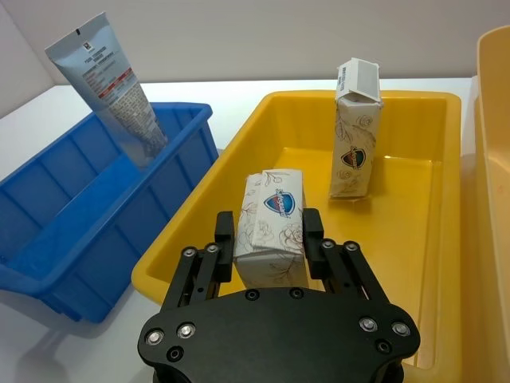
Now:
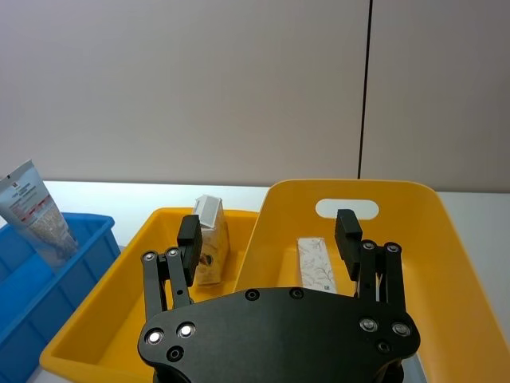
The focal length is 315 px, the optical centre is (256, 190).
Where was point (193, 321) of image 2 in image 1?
on the gripper
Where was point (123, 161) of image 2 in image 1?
[215, 50]
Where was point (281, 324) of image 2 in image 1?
on the gripper
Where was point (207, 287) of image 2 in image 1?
[350, 201]
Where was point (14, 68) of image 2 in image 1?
out of view
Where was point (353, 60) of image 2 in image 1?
out of view
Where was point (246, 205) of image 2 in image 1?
hidden
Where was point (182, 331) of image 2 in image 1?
on the gripper
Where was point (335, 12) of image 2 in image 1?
out of view
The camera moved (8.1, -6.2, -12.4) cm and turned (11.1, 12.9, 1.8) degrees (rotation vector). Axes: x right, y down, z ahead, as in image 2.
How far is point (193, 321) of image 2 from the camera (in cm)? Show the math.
In image 1: it moves with the camera, so can't triangulate
Depth by eye ≈ 11.1 cm
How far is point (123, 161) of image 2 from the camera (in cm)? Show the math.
In image 1: (215, 50)
Lens distortion: small
Without the rotation = (215, 50) rotated by (-11.1, -12.9, -1.8) degrees = (141, 115)
Parallax in y = 115 - 161 = -46 px
Pixels from centre = 115 - 190 = -75 px
Depth = (focal length × move down - pixels from centre × move ahead) / parallax = (315 × (-6.2) - (-75) × (-12.4)) / (-46) = (-1953 - 930) / (-46) = -2883 / (-46) = 62.7 cm
